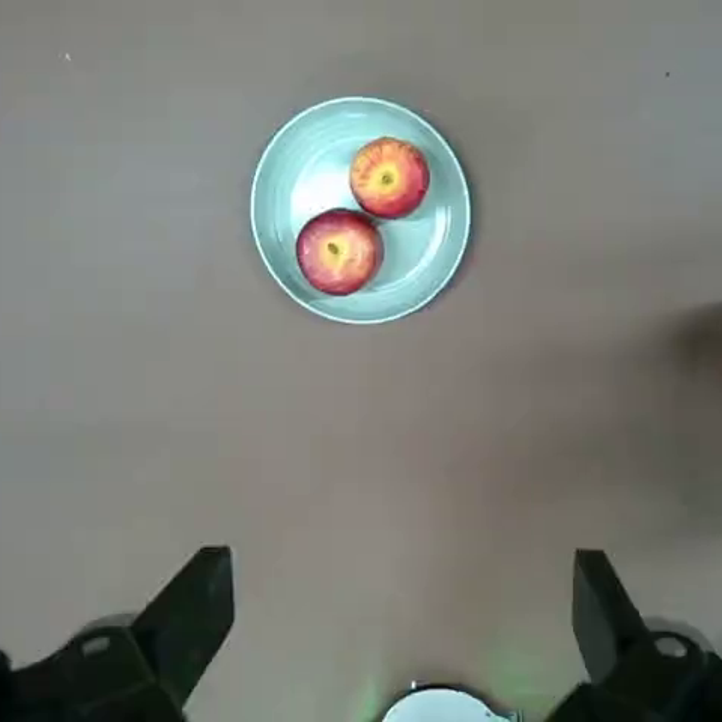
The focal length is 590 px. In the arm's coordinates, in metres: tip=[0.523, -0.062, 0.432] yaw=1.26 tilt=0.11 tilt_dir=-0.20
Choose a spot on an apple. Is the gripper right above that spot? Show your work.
Apple: pixel (390, 179)
Spot straight below the gripper: (430, 318)
Error right in the picture ≈ -0.030 m
Error up in the picture ≈ 0.127 m
Picture right, in the arm's axes = (cos(yaw), sin(yaw)) = (cos(1.26), sin(1.26)) = (0.306, 0.952)
Picture up, in the arm's axes = (-sin(yaw), cos(yaw)) = (-0.952, 0.306)
Move = error right * picture right + error up * picture up = -0.030 * (0.306, 0.952) + 0.127 * (-0.952, 0.306) = (-0.130, 0.010) m
Target = tip + move = (0.523, -0.062) + (-0.130, 0.010) = (0.393, -0.052) m
Distance to move = sqrt((-0.130)^2 + 0.010^2) = 0.130 m
Lined up (within 0.02 m)? 0.130 >= 0.02, so no
